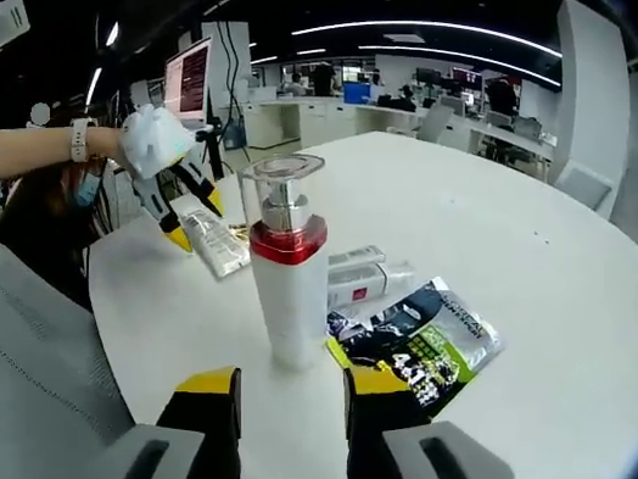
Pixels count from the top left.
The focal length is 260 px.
**Question:** What depth does the camera see the spot at <268, 472> at? (Unit: cm)
**Answer:** Approximately 12.1 centimeters

**Question:** What distance is there between the spot at <352, 185> and the spot at <336, 150>? (Unit: cm)
**Answer:** Approximately 30.9 centimeters

**Question:** Let me know the depth of the spot at <336, 150>. (Unit: cm)
**Answer:** Approximately 78.3 centimeters

**Question:** Distance of the spot at <156, 185> from camera < 12 centimeters? Reply YES or NO.
**Answer:** NO

**Question:** whats closer to the camera the spot at <280, 458> or the spot at <175, 85>
**Answer:** The spot at <280, 458>

**Question:** I need to know: is the spot at <475, 129> over 300 centimeters from the camera? Reply YES or NO.
**Answer:** NO

